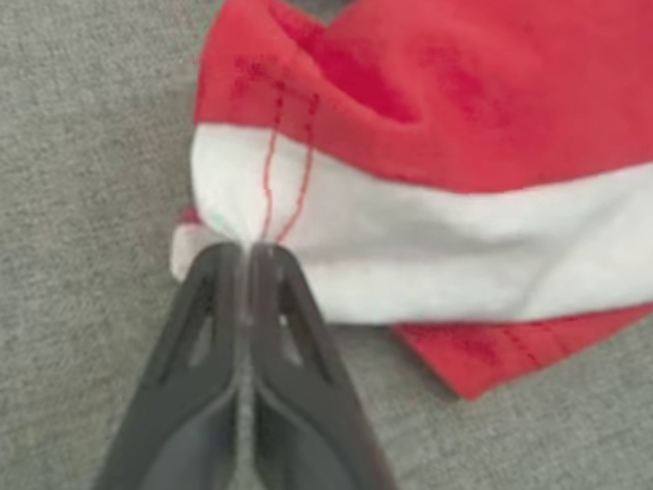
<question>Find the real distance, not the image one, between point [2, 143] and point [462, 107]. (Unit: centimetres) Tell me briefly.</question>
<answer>Measured point to point, point [2, 143] and point [462, 107] are 7.4 centimeters apart.</answer>
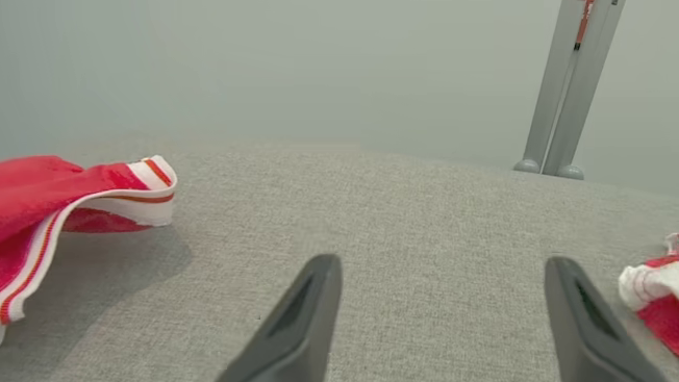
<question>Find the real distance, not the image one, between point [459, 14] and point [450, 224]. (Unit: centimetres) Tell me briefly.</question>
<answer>Measured point to point, point [459, 14] and point [450, 224] are 43.1 centimeters apart.</answer>
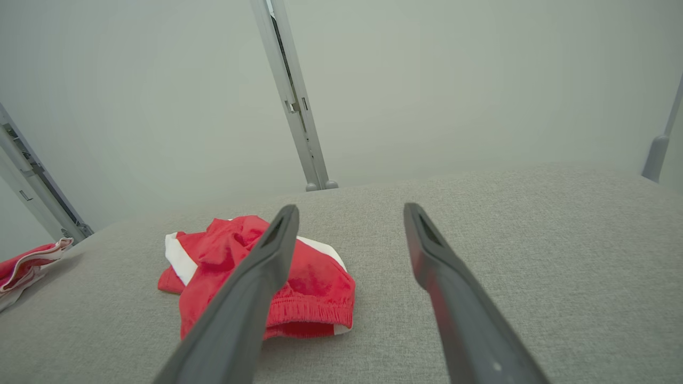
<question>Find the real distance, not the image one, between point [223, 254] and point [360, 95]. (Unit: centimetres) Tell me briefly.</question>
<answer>Measured point to point, point [223, 254] and point [360, 95] are 59.0 centimeters apart.</answer>
